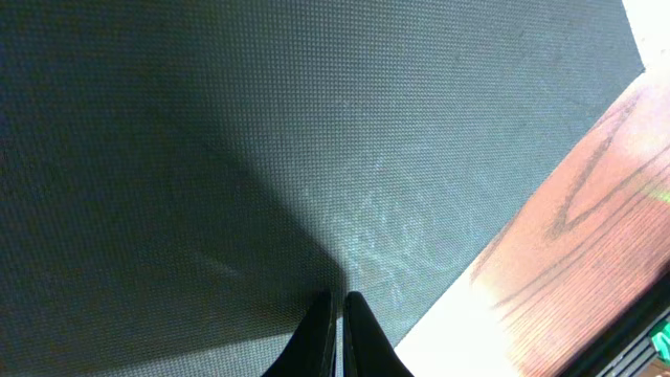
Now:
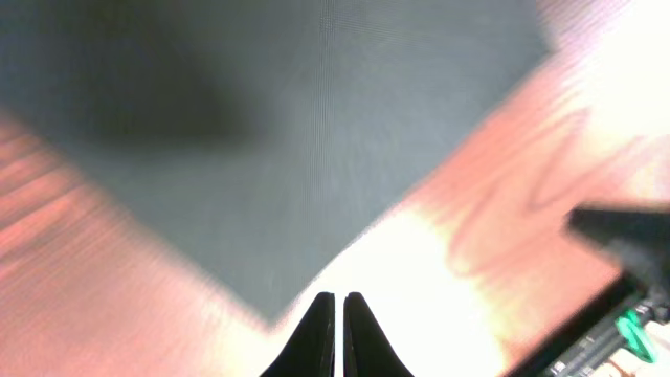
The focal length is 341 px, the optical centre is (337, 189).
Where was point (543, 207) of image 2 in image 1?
[575, 225]
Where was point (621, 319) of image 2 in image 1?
[656, 334]
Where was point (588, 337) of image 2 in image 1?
[620, 355]
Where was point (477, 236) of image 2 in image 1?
[499, 268]
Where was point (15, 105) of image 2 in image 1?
out of view
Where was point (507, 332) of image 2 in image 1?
[529, 360]
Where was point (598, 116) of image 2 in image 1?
[645, 110]
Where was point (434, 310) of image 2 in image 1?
[449, 354]
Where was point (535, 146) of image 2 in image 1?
[569, 155]
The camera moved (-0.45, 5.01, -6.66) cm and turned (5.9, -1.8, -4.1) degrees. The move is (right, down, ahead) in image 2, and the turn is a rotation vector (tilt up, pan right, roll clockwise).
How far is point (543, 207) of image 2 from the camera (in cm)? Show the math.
Match in image 1: (575, 225)
Lens distortion: small
Without the rotation = (575, 225) rotated by (-5.9, 1.8, 4.1) degrees = (591, 280)
Disparity in y = 280 - 207 = 73 px
Pixels from centre = 280 - 189 = 91 px
Depth = (focal length * move down - pixels from centre * move ahead) / disparity = (341 * 5.01 - 91 * (-6.66)) / 73 = (1708.41 - (-606.06)) / 73 = 2314.47 / 73 = 31.7 cm
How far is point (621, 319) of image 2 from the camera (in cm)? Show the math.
Match in image 1: (656, 334)
Lens distortion: small
Without the rotation = (656, 334) rotated by (-5.9, 1.8, 4.1) degrees = (682, 408)
Disparity in y = 408 - 319 = 89 px
Pixels from centre = 408 - 189 = 219 px
Depth = (focal length * move down - pixels from centre * move ahead) / disparity = (341 * 5.01 - 219 * (-6.66)) / 89 = (1708.41 - (-1458.54)) / 89 = 3166.95 / 89 = 35.6 cm
